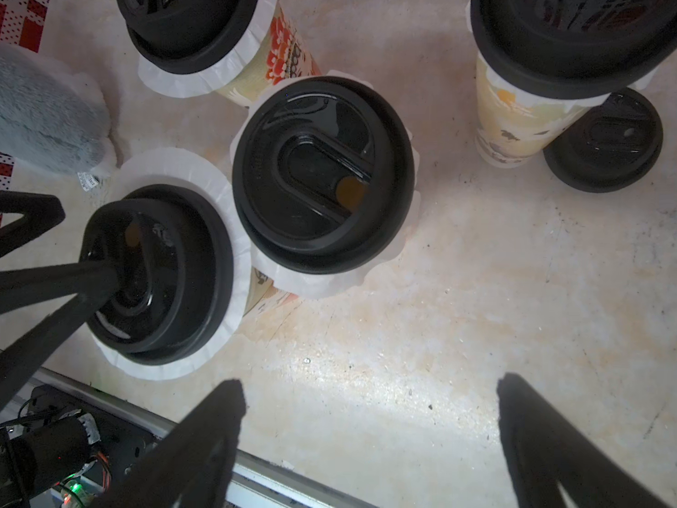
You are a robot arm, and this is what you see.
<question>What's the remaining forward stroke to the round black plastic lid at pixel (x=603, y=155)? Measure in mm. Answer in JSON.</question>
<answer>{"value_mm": 200}</answer>
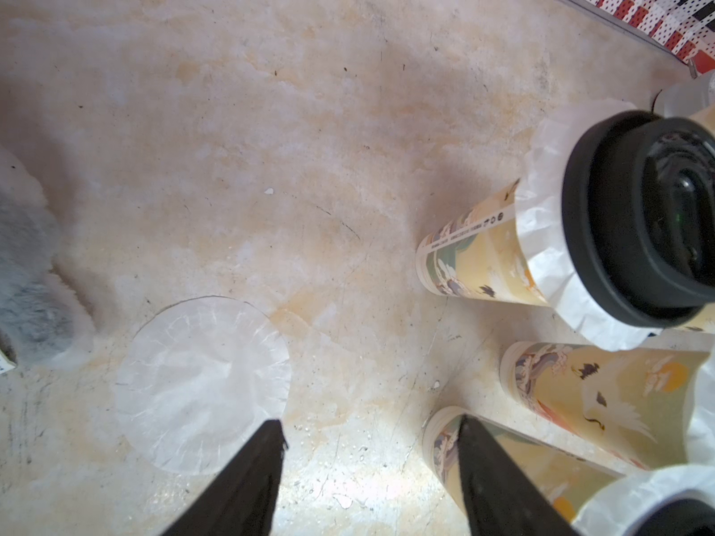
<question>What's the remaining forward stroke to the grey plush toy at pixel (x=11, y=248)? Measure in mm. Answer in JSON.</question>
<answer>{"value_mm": 89}</answer>
